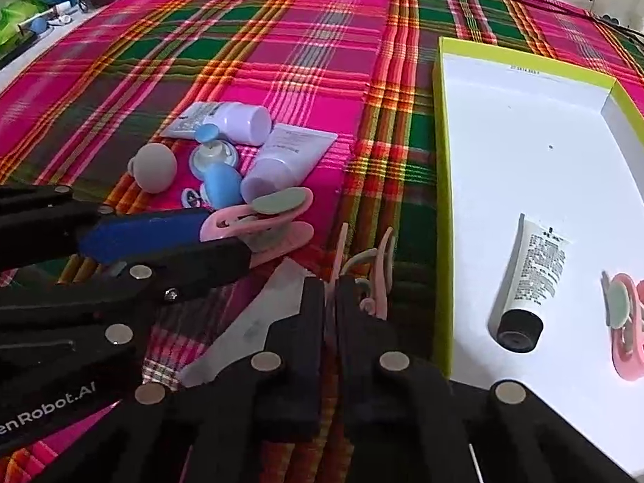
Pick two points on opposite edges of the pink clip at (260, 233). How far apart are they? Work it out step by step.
Physical size ≈ 2.2 cm
Edges: (255, 210), (267, 261)
Size in the image = √((267 − 255)² + (261 − 210)²) = 52 px
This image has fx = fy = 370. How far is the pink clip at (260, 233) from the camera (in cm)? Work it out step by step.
Depth = focal length × physical size / size in the image = 370 × 2.2 / 52 = 15.7 cm
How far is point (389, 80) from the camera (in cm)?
25.8
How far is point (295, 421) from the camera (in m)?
0.068
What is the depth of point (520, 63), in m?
0.233
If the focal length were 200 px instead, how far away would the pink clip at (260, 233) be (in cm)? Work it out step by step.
Depth = focal length × physical size / size in the image = 200 × 2.2 / 52 = 8.5 cm
